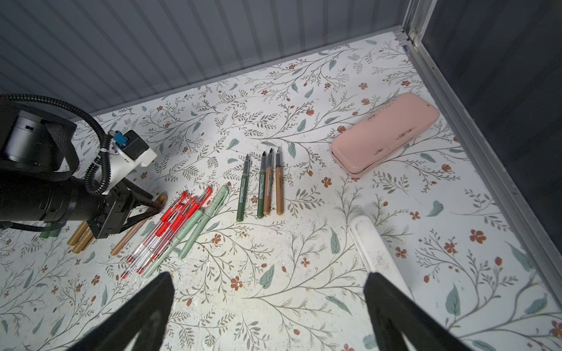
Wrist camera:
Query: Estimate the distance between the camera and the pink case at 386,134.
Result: 31.0 cm
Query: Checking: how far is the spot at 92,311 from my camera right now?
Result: 33.9 cm
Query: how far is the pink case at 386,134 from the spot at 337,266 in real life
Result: 20.4 cm
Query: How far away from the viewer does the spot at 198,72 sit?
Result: 55.1 cm
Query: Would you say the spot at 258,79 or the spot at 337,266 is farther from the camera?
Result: the spot at 258,79
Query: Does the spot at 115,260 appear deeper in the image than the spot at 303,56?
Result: no
